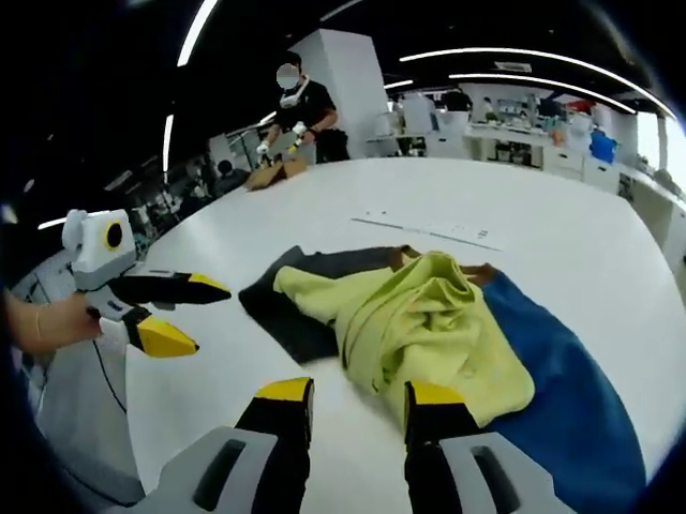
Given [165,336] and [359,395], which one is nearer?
[165,336]

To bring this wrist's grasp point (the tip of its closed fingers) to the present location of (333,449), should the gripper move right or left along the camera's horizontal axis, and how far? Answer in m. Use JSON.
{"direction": "left", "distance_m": 0.027}

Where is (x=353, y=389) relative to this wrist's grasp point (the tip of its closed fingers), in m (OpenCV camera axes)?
(-0.012, 0.043, 0.052)

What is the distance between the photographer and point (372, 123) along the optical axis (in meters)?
2.43

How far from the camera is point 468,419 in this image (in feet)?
0.21

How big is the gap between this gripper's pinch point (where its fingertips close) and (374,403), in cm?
6.1

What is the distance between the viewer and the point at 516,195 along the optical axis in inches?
16.30

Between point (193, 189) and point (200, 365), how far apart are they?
5.73 m

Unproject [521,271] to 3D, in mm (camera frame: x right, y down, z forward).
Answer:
(216, -5, 237)

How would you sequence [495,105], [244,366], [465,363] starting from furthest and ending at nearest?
[495,105] > [244,366] > [465,363]

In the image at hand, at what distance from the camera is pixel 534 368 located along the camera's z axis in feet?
0.45

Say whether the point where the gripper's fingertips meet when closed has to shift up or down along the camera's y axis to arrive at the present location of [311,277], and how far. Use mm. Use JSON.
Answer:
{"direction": "up", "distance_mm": 53}

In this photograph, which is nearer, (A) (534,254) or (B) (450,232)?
(A) (534,254)

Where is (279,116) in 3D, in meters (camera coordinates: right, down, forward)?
(-0.508, -1.088, 1.211)

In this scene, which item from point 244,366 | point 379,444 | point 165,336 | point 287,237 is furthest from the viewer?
point 287,237

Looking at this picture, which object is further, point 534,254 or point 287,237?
point 287,237

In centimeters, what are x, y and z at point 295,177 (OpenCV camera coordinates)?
(-31.3, -52.8, 111.1)

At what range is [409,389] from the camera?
90 millimetres

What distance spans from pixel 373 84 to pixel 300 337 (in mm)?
3361

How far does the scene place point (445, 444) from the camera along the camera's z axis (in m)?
0.05

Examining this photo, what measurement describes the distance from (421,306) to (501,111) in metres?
6.36

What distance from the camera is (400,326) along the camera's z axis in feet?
0.53

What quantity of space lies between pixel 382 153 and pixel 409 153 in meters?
0.36

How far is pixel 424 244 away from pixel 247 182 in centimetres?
128.9

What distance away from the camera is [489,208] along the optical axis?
1.262 feet

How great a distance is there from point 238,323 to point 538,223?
52.6 cm

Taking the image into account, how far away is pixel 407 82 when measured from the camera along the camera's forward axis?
4.07 metres
